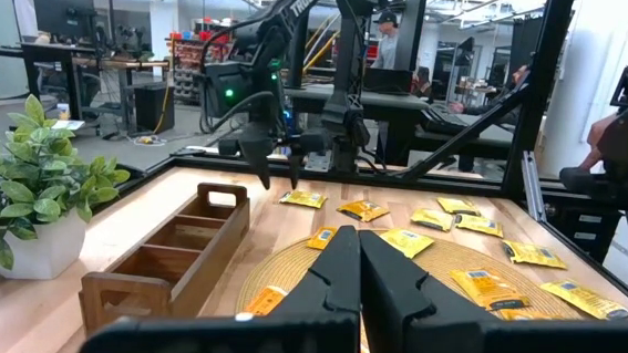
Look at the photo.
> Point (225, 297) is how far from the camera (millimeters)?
410 mm.
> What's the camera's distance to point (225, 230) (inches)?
17.0 in.
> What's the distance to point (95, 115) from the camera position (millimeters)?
3835 mm.
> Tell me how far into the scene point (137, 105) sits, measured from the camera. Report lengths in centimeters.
382.1 cm.
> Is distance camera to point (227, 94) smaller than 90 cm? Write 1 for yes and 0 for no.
1
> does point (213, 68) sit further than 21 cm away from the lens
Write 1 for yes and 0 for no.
1
